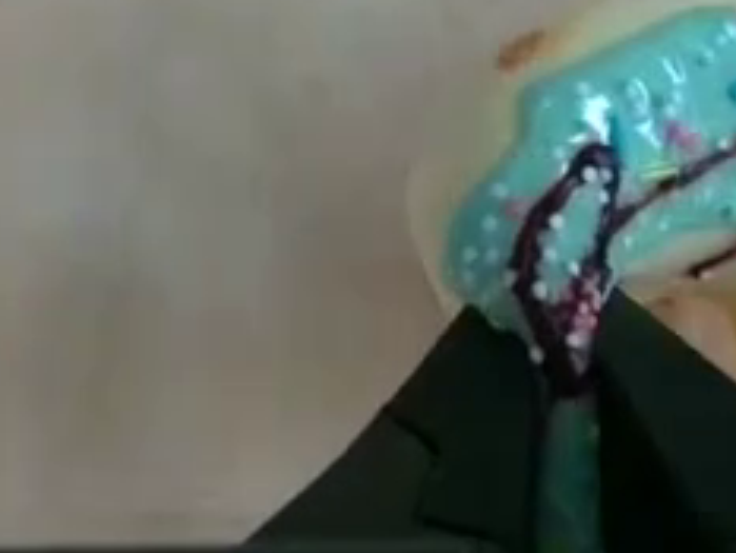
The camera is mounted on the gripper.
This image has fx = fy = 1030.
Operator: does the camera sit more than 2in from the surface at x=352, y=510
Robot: Yes.
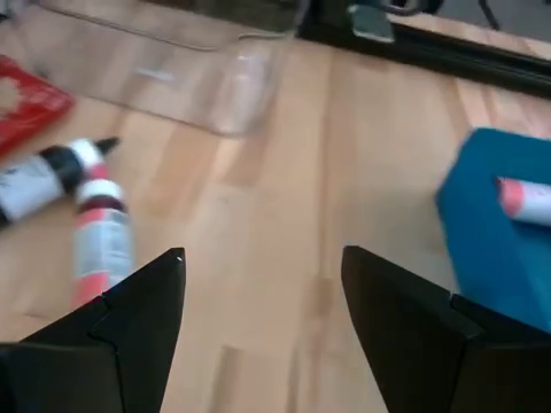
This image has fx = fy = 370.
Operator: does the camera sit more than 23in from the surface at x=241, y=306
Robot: No.
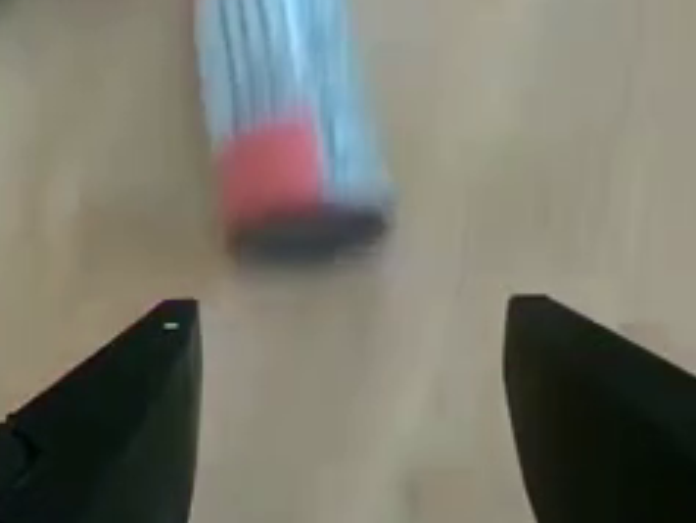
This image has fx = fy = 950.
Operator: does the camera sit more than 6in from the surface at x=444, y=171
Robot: Yes.
